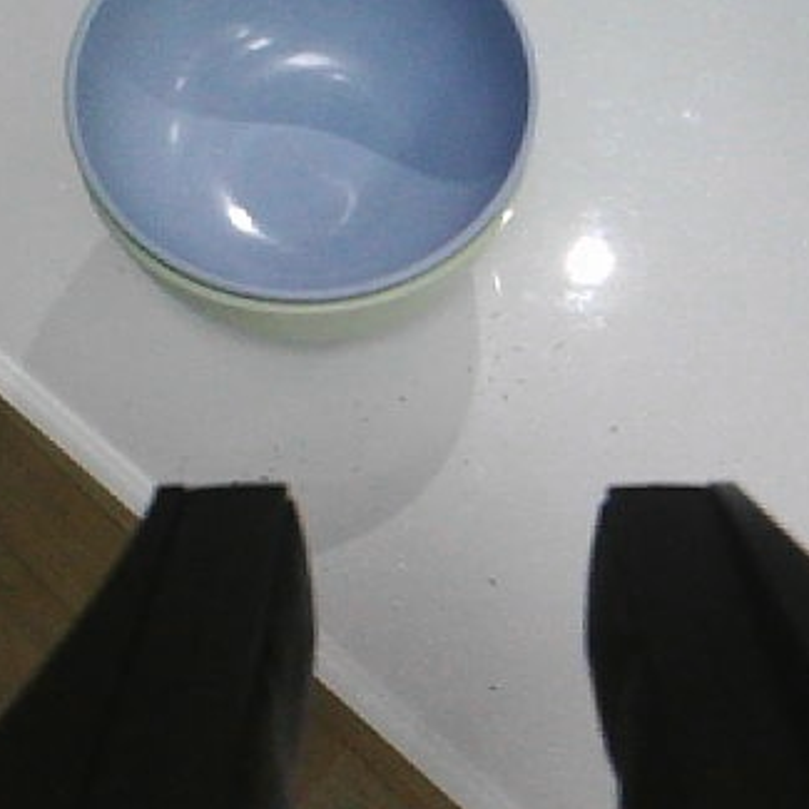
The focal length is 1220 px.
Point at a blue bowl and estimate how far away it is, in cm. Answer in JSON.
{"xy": [304, 75], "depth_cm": 41.1}
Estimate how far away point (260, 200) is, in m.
0.407
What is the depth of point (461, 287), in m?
0.402
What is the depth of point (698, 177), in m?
0.430
